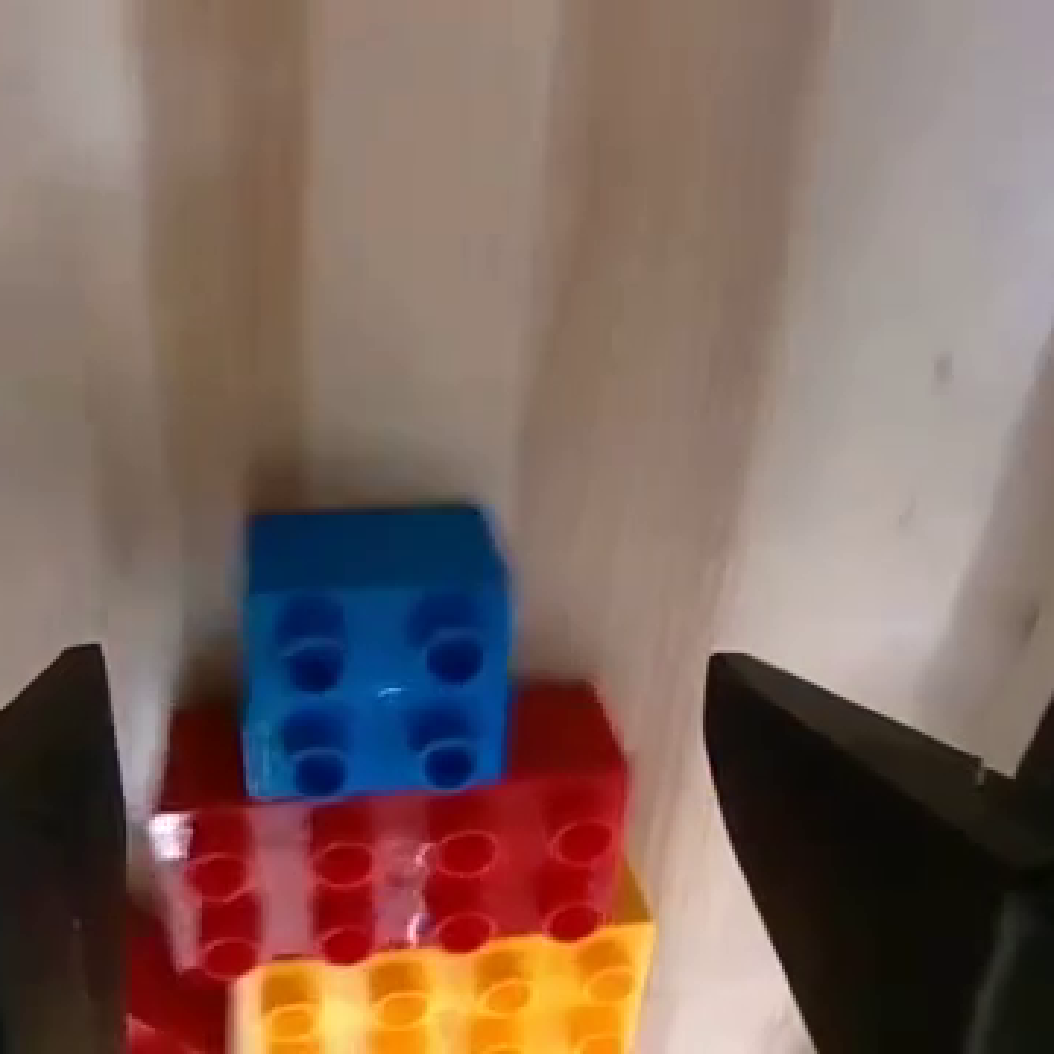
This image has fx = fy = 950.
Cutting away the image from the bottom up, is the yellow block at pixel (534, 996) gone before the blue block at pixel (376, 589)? Yes
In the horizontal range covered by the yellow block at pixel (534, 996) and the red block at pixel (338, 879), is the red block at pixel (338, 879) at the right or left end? Left
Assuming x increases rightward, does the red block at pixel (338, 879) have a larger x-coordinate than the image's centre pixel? No
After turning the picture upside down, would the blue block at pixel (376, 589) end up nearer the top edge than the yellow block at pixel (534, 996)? No
